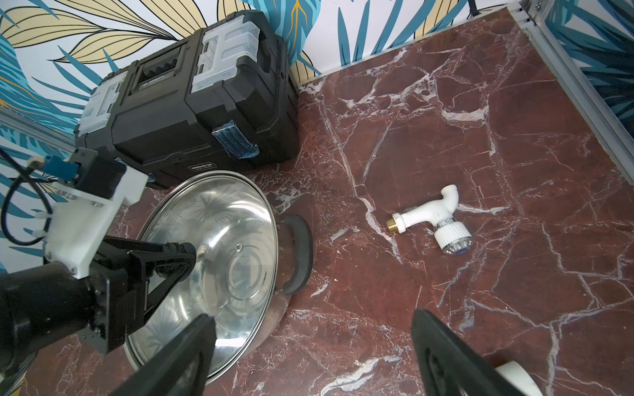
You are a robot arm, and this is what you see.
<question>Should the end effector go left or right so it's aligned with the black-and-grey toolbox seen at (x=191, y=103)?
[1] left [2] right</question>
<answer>1</answer>
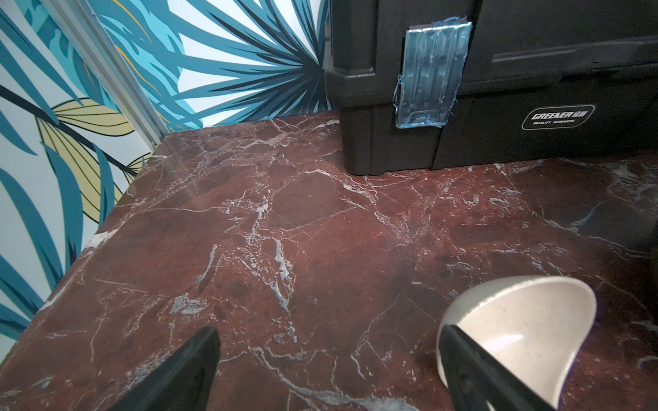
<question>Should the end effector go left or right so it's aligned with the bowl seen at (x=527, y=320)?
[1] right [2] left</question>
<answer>1</answer>
